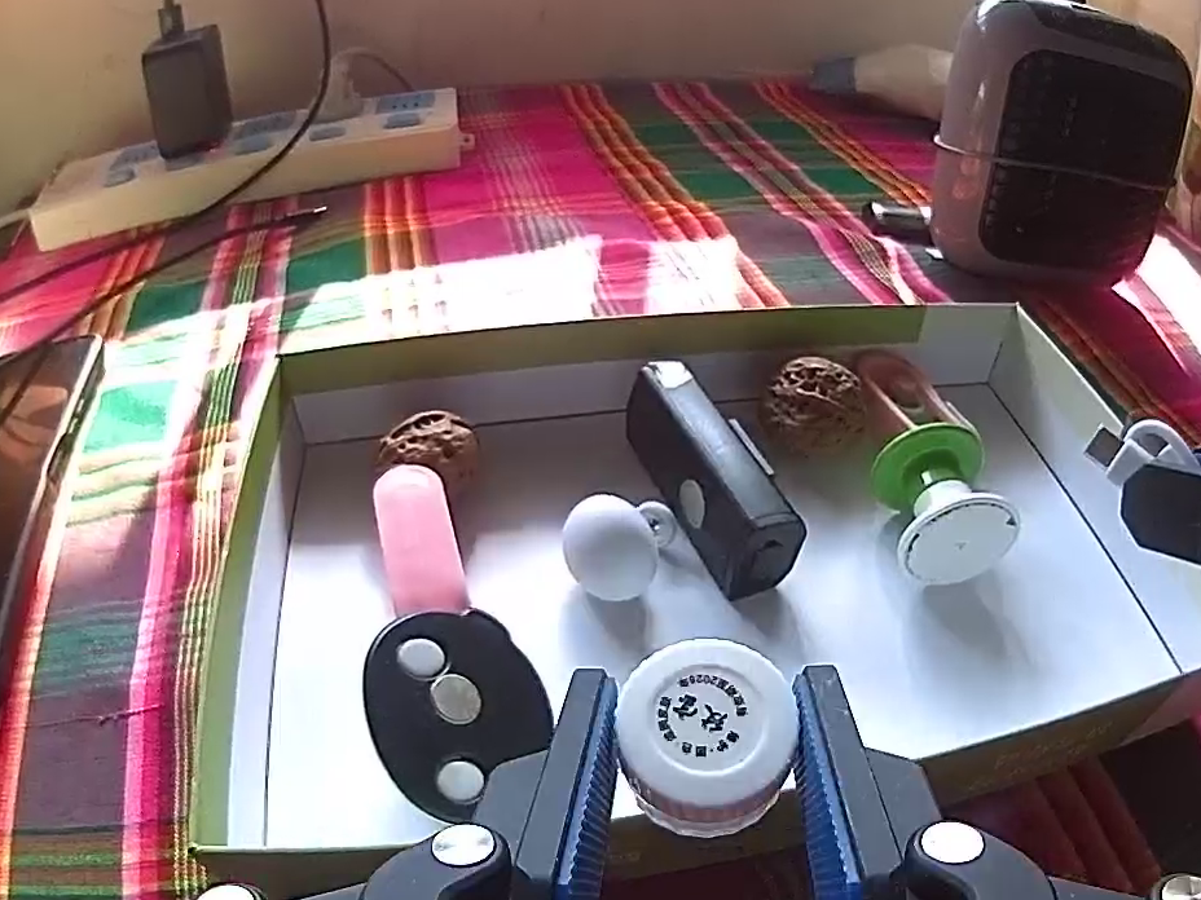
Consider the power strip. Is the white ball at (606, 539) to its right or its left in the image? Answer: right
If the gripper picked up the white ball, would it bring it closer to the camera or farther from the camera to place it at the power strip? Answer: farther
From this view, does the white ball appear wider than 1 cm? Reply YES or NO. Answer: YES
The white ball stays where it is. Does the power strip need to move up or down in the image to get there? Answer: down
